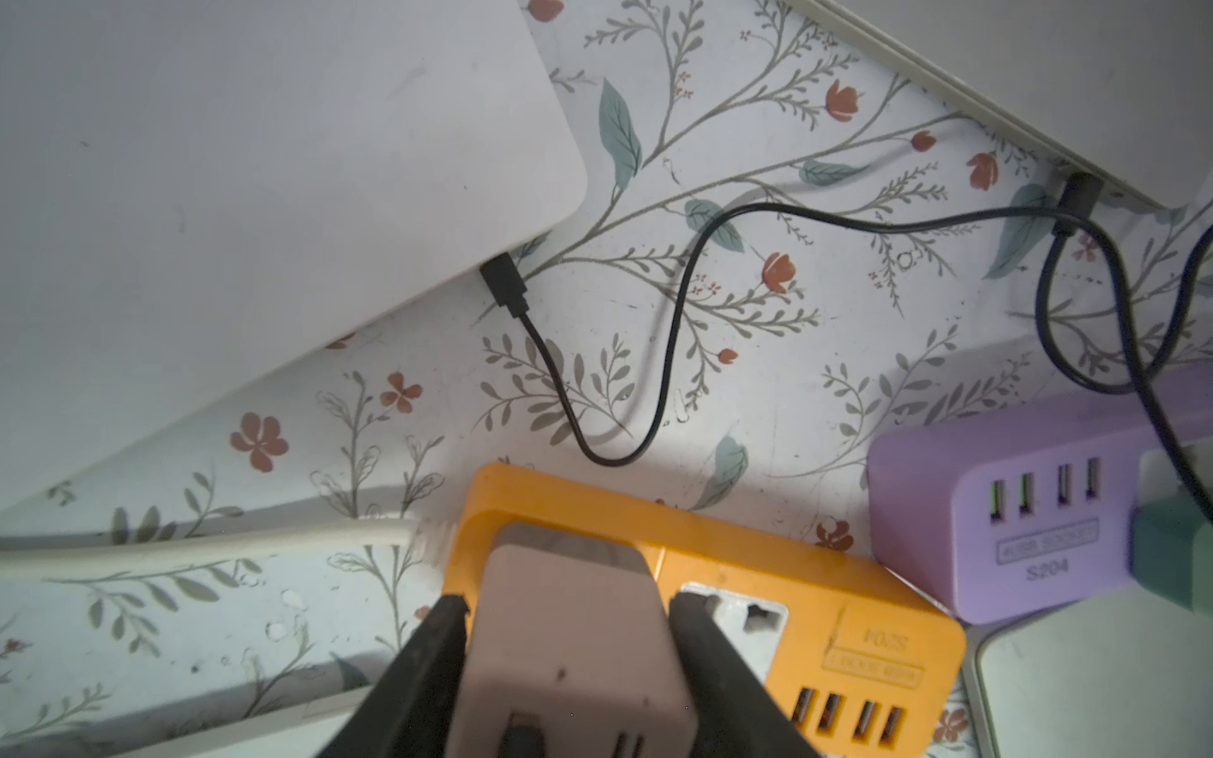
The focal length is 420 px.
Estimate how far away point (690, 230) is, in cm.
12.7
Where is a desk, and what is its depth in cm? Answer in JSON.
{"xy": [755, 367], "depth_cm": 13.4}
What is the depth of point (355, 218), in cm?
11.0
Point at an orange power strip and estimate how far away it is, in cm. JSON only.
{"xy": [820, 610], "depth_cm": 12.2}
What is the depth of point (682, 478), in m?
0.14
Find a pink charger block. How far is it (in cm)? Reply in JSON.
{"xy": [570, 670], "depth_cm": 6.5}
